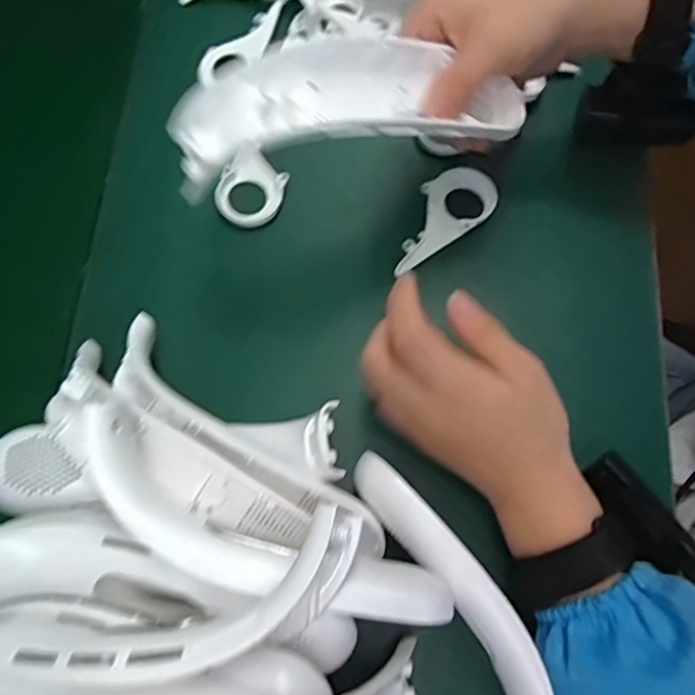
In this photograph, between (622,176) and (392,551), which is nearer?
(392,551)

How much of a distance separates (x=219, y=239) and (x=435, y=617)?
0.947ft

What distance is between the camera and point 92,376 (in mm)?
318

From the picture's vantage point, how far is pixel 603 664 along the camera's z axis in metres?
0.251

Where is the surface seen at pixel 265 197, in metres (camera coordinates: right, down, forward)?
(-0.058, -0.105, 0.425)

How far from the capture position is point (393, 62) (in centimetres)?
33.5

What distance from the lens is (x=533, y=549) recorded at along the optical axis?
29.0 cm

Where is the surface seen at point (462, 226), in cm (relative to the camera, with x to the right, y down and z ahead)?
(7.9, -8.1, 40.5)

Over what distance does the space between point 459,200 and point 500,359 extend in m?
0.167

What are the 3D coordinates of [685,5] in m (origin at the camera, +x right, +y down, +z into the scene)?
(0.190, -0.190, 0.344)

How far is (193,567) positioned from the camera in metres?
0.256

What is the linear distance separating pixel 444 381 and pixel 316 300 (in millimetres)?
177

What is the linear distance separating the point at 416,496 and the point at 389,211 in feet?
0.739

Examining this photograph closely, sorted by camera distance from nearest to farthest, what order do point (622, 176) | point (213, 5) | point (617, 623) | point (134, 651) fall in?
point (134, 651), point (617, 623), point (622, 176), point (213, 5)

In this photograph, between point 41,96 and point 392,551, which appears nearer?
point 392,551

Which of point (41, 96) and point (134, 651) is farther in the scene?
point (41, 96)

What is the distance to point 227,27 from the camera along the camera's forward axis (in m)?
0.491

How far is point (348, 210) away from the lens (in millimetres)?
433

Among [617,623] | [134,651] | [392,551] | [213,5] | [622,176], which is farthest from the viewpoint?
[213,5]

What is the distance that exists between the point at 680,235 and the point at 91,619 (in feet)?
2.269

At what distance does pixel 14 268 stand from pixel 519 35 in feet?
2.306

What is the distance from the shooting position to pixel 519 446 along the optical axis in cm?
28.6

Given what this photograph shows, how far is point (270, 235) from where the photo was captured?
427 mm
